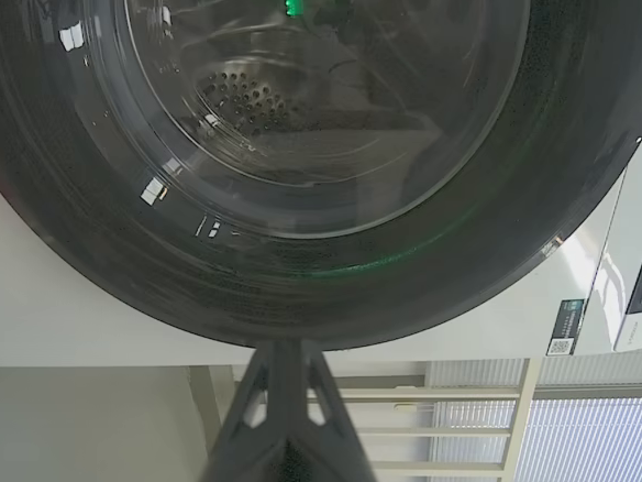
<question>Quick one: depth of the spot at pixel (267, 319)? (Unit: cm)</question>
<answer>45.9cm</answer>
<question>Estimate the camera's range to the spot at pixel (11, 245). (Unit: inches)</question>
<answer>19.1in</answer>
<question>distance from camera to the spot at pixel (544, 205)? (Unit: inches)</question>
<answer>16.4in</answer>
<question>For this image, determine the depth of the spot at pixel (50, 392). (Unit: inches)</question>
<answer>34.7in</answer>
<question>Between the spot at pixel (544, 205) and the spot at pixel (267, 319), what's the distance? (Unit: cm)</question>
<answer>23.8cm</answer>
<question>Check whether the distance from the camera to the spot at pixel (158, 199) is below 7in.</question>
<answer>no</answer>
